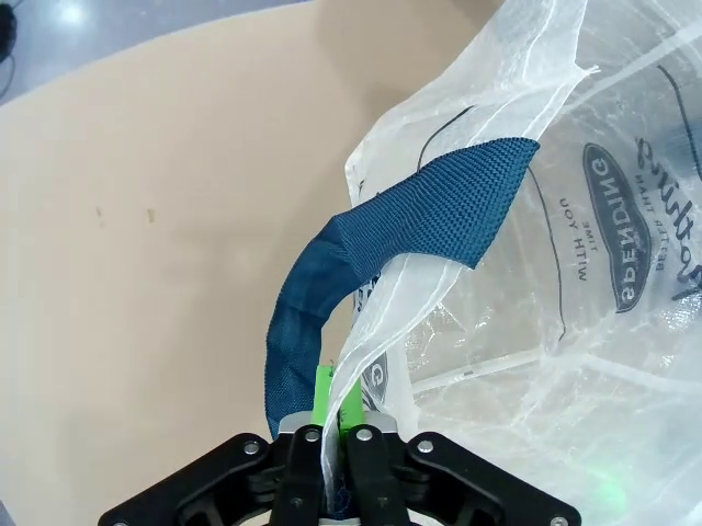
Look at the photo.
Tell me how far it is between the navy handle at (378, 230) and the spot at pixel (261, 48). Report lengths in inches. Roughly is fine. That's roughly 14 inches.
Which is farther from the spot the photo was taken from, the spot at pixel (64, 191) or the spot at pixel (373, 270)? The spot at pixel (64, 191) is the more distant one.
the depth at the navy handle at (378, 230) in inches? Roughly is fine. It's 5 inches away.
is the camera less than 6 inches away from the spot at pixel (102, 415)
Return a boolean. False
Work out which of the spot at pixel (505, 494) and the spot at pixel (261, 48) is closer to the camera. It's the spot at pixel (505, 494).
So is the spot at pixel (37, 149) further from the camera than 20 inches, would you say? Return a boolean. False
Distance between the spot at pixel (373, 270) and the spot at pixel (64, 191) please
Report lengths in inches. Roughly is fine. It's about 15 inches.
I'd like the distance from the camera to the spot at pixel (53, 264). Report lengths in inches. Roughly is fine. It's 13 inches away.
